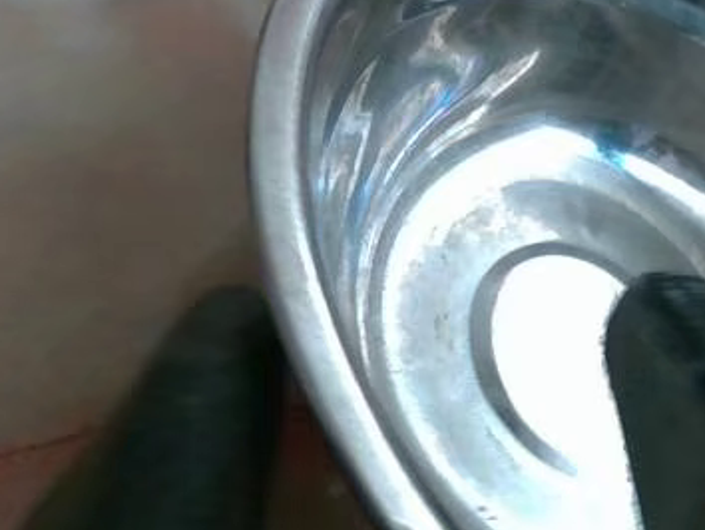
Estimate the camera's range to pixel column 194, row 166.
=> Approx. 5.6 inches.
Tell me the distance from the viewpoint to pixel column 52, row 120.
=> Approx. 5.4 inches.
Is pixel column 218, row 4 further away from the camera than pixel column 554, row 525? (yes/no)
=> Yes.
